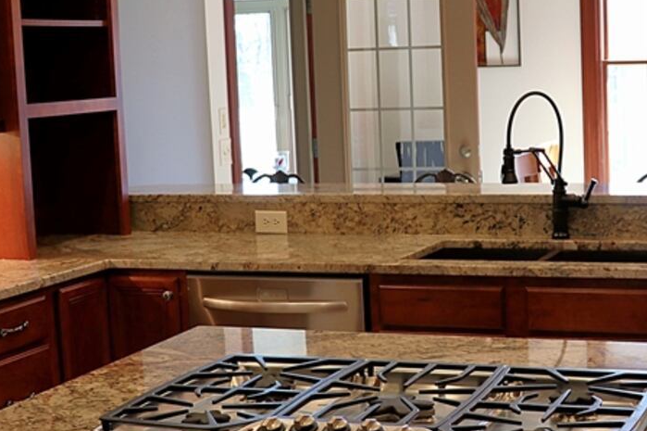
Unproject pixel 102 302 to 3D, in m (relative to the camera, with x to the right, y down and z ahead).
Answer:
(-0.70, 0.28, 4.29)

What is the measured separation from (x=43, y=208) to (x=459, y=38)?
2628 millimetres

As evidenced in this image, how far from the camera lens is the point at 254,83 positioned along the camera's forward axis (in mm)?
7829

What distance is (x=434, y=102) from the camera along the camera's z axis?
22.6 ft

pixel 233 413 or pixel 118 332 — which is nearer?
pixel 233 413

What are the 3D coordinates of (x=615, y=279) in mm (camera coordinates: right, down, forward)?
(841, 184, 3690)

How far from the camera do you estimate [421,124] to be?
695 cm

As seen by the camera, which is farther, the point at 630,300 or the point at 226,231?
the point at 226,231

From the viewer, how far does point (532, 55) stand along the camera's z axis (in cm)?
760

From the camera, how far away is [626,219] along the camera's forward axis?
13.8ft

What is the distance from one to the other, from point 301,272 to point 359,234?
0.62 metres

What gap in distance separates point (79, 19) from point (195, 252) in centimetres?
100

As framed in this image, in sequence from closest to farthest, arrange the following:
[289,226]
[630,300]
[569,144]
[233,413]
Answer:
[233,413]
[630,300]
[289,226]
[569,144]

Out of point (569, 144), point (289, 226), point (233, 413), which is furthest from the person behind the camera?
point (569, 144)

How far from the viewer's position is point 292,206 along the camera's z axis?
15.6 feet

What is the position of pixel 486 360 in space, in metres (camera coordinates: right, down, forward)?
(0.32, 0.29, 2.57)

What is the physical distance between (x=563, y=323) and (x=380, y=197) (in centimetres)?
102

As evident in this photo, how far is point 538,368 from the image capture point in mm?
2363

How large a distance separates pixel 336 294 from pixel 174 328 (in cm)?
57

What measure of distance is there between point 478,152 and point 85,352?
3117mm

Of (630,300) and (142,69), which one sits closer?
(630,300)

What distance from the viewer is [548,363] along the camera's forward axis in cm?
252

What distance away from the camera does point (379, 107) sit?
22.9ft
